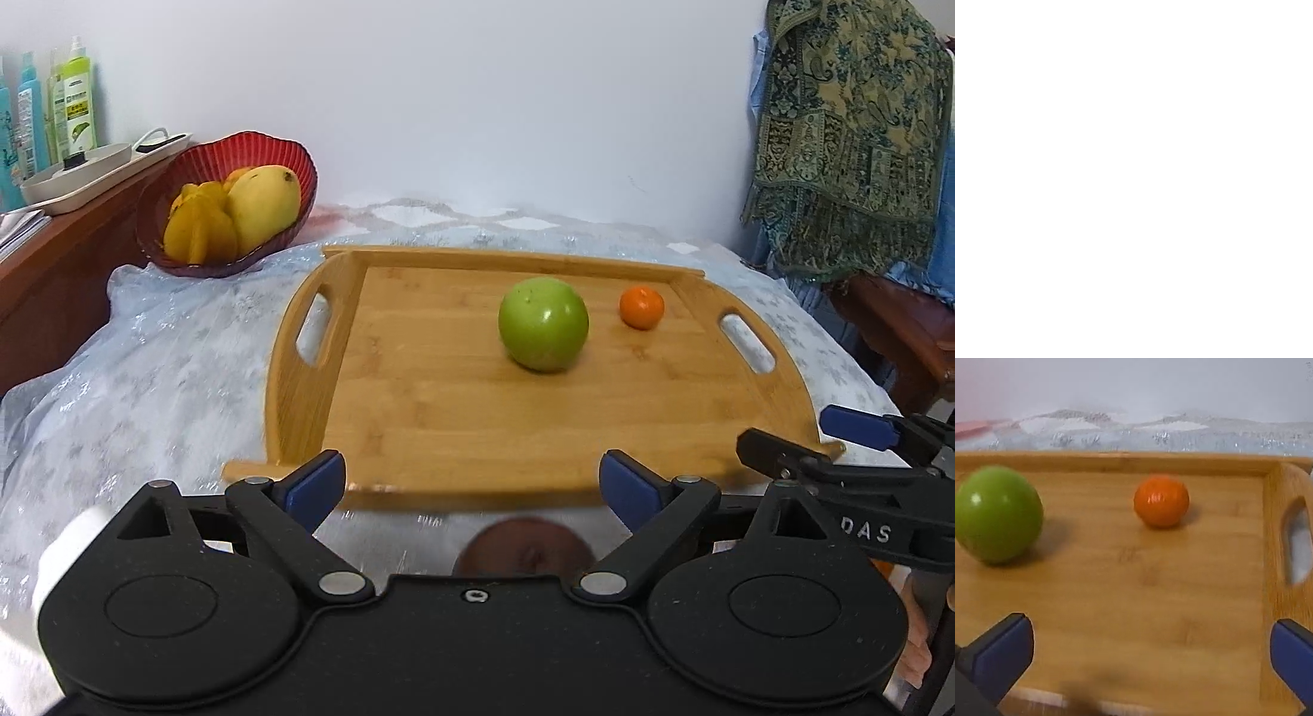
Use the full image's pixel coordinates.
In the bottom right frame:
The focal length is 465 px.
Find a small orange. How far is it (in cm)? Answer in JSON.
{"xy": [1162, 501], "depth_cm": 29.5}
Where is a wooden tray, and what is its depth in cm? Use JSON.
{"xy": [1158, 611], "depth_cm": 23.8}
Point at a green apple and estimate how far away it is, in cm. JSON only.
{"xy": [995, 514], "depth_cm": 25.7}
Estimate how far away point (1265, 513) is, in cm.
31.6
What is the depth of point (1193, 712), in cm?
15.8
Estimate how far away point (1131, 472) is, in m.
0.389
